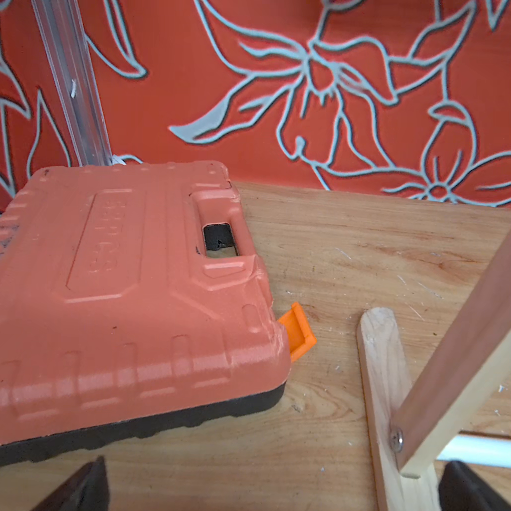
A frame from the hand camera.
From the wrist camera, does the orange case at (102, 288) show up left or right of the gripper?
My answer: left.

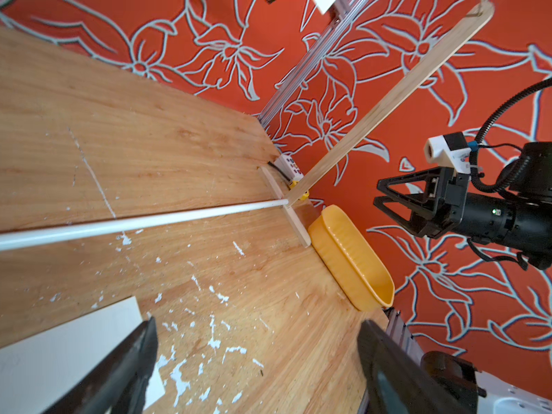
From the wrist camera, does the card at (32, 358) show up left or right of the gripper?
My answer: left.

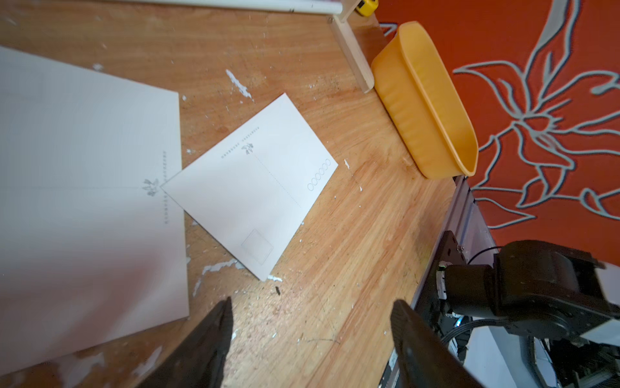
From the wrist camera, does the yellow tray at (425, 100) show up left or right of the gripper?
My answer: right.

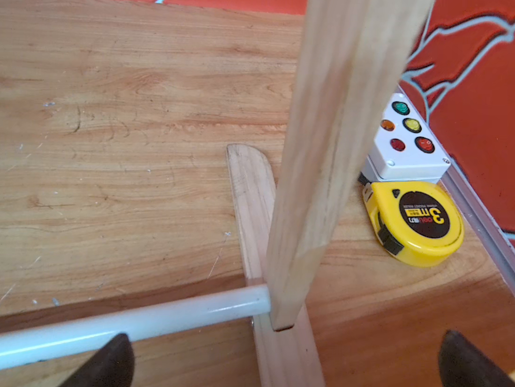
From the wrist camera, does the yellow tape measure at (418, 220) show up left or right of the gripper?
My answer: right.

